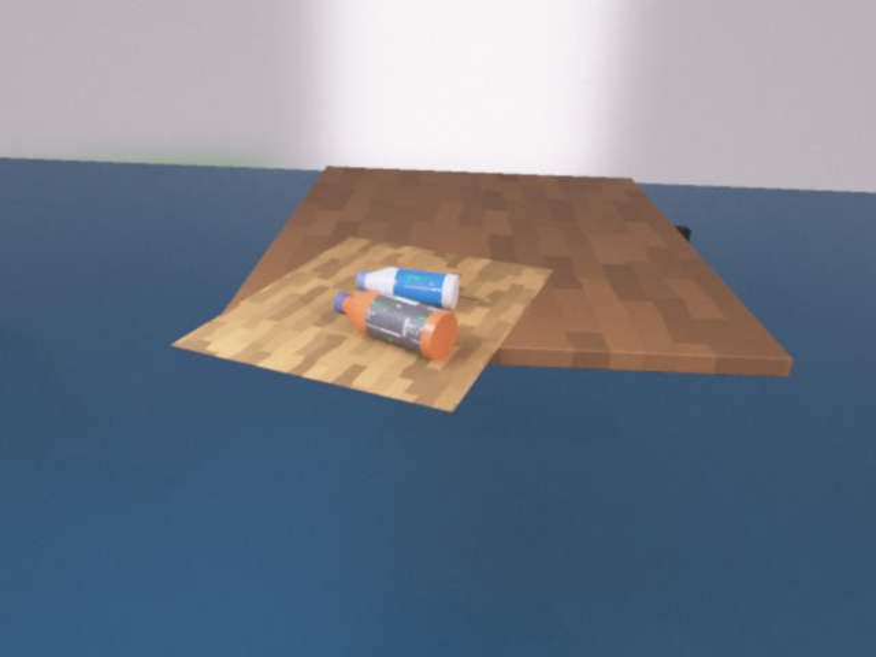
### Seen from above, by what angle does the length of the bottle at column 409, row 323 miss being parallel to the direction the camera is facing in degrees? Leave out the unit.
56

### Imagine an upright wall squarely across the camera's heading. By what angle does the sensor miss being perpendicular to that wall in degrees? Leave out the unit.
65

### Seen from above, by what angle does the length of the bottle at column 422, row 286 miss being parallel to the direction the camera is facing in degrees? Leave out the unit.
78

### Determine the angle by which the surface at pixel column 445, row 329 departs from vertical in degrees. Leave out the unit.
0

